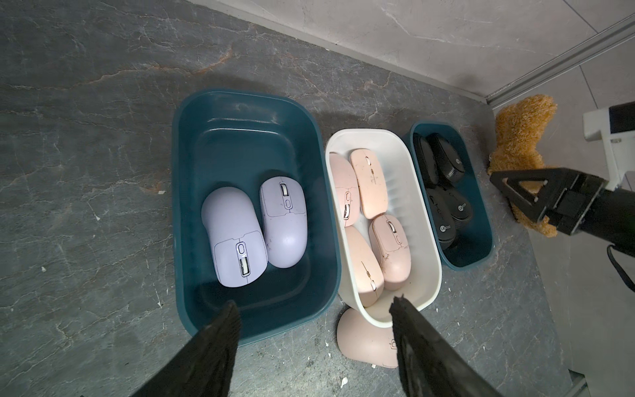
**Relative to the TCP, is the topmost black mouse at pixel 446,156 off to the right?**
Yes

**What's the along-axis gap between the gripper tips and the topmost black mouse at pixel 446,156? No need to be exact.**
0.33 m

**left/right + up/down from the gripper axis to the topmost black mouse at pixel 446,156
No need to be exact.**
Right 0.24 m, down 0.04 m

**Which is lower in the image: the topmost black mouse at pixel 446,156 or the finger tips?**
The finger tips

